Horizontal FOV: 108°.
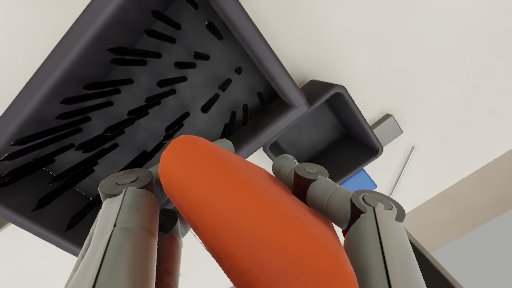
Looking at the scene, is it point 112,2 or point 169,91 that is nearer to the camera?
point 112,2

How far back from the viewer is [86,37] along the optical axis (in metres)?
0.162

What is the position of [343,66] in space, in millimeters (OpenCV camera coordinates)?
(133, -118, 284)

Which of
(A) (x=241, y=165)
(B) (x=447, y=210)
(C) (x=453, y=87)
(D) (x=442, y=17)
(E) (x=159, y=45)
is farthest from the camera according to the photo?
(B) (x=447, y=210)

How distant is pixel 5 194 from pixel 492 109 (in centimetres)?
74.4

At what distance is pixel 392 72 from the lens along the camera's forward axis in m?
0.292

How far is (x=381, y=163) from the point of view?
356 millimetres

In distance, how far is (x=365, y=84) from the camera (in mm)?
296

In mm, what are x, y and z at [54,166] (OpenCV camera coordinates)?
(-310, 35, 287)

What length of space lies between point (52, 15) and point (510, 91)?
2.294ft

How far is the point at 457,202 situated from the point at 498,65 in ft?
5.540

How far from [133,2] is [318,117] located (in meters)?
0.266

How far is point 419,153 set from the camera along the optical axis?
35.2cm

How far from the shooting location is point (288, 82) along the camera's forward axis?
0.186m

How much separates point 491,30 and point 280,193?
43.7 cm

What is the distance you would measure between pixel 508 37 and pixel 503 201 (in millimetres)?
1998

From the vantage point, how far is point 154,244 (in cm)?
5.4

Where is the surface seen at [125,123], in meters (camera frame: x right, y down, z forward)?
(-0.148, -0.023, 0.211)

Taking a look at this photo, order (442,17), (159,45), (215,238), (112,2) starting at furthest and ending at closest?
1. (442,17)
2. (159,45)
3. (112,2)
4. (215,238)

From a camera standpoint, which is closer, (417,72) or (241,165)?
(241,165)

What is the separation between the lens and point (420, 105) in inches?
12.41

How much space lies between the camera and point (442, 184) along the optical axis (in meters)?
0.384
